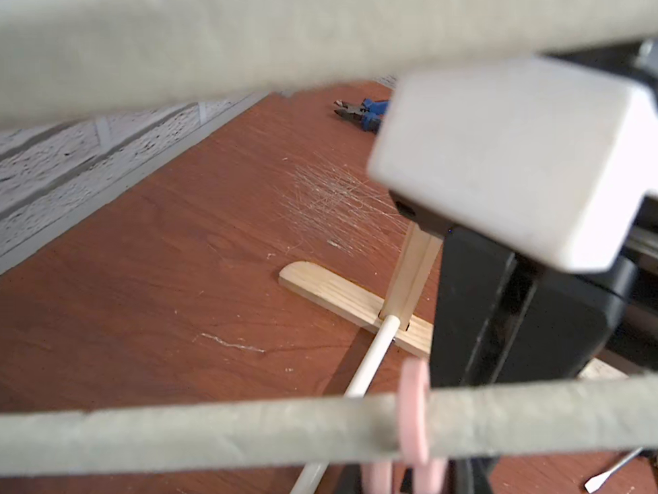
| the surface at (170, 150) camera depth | 0.555m |
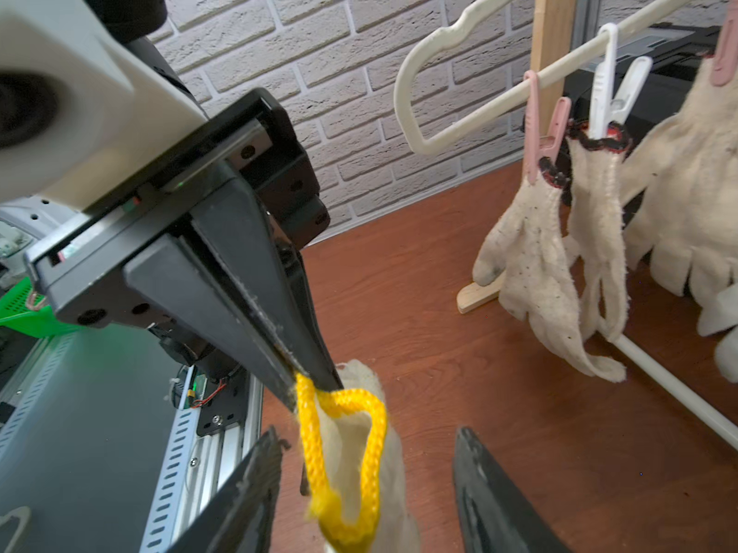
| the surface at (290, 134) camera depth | 0.131m |
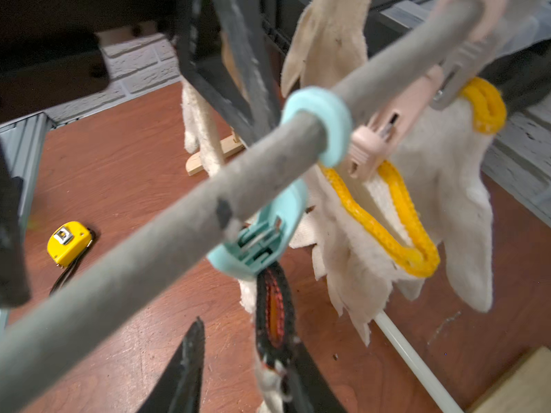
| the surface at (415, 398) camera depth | 0.245m |
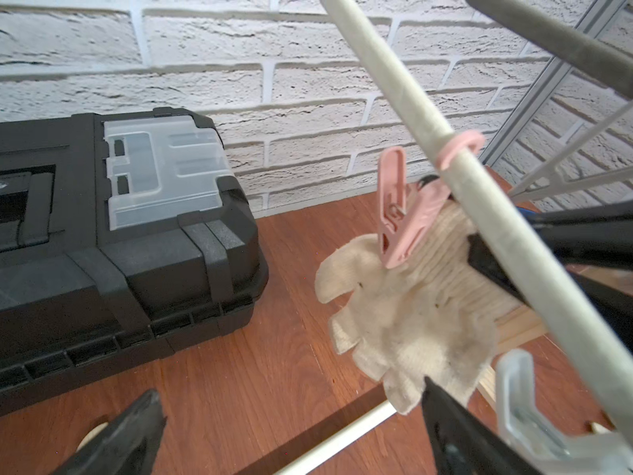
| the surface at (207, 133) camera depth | 0.258m |
